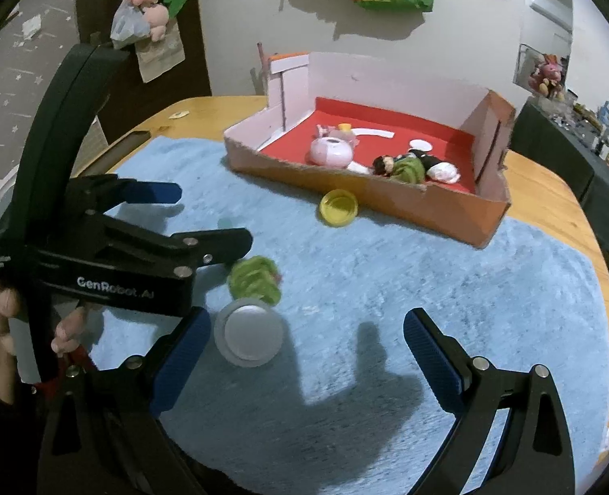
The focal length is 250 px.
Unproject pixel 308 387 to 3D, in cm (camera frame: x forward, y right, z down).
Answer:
(12.4, 0.2, 7.8)

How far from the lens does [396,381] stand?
122 mm

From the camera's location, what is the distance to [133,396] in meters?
0.049

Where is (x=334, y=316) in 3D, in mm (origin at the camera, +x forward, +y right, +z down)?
(152, 19, 43)

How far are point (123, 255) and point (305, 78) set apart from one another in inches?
14.04

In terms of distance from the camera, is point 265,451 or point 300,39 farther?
point 300,39

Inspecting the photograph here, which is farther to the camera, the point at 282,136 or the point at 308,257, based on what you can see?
the point at 282,136

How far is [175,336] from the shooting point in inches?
3.14

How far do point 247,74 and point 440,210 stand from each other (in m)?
1.491

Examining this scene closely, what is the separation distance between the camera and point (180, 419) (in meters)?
0.108

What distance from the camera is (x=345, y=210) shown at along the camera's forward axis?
204mm

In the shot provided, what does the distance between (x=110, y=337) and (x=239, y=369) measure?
0.356 feet

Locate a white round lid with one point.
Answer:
(248, 337)

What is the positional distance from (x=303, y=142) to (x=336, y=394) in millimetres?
273

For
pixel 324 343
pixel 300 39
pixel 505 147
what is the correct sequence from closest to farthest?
pixel 324 343
pixel 505 147
pixel 300 39

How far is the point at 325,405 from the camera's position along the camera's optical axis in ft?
0.383

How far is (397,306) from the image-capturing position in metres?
0.153

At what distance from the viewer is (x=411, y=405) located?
11.1cm
